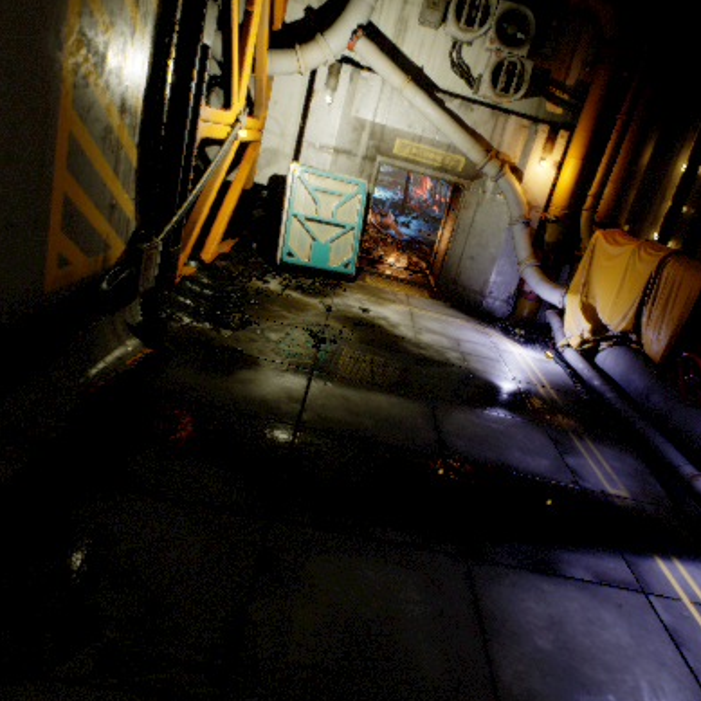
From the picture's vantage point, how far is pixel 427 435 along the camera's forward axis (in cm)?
620

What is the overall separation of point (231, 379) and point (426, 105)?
7.39 m

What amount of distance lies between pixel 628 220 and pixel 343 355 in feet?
26.4

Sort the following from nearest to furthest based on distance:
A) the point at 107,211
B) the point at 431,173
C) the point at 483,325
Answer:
the point at 107,211
the point at 483,325
the point at 431,173

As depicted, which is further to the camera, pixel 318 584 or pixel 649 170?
pixel 649 170

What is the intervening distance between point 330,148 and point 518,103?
3.95 metres

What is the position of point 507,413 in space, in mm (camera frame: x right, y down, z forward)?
(2048, 812, 7316)

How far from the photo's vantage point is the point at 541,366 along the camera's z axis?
9693mm

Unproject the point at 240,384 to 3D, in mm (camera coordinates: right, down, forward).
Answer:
(-1148, 361, 6311)

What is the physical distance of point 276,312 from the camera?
8.97 metres

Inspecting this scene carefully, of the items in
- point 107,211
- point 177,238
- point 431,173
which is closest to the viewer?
point 107,211

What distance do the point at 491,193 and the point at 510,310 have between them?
8.78 ft

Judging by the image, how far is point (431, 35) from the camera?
11.2 meters

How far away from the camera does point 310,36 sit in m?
11.3

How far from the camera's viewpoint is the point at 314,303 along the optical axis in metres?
9.94

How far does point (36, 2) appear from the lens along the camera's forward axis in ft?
12.3

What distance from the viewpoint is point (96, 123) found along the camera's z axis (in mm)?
4907

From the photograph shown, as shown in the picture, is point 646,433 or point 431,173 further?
point 431,173

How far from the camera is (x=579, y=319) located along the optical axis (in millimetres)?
10285

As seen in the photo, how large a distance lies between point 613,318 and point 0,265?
862 cm

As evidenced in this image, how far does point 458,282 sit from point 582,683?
10.0 m

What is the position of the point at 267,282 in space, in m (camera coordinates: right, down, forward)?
(-1.42, -1.22, 10.33)

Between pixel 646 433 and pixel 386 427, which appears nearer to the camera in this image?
pixel 386 427
